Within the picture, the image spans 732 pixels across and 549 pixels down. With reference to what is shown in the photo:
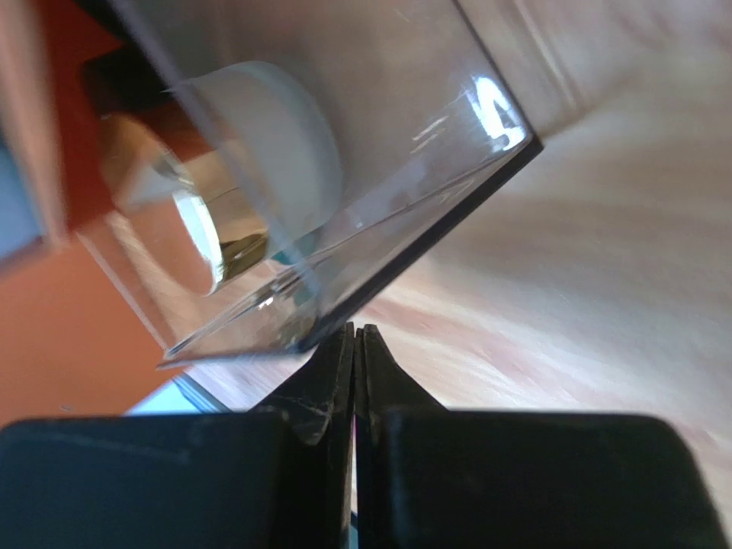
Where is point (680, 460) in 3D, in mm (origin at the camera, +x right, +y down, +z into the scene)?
(21, 12, 33)

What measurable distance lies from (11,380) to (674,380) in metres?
0.556

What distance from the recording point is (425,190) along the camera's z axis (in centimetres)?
13.5

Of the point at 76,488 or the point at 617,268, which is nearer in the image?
the point at 76,488

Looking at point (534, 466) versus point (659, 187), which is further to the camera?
point (659, 187)

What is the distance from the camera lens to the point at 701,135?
0.276ft

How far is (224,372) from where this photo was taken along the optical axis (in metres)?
0.485

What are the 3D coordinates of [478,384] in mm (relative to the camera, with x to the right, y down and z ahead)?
(40, 39, 177)

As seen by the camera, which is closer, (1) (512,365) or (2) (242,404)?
(1) (512,365)

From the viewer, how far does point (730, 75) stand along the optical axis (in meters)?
0.077

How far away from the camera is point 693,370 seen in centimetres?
11.1

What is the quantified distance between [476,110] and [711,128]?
46mm

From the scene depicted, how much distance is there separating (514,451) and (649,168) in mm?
81

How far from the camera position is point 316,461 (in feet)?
0.148

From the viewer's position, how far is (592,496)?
31mm

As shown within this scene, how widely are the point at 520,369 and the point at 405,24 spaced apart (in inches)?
4.13

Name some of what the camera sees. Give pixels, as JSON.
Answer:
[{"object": "gold-rimmed round jar", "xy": [246, 189]}]

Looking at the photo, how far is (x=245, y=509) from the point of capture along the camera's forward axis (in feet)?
0.101
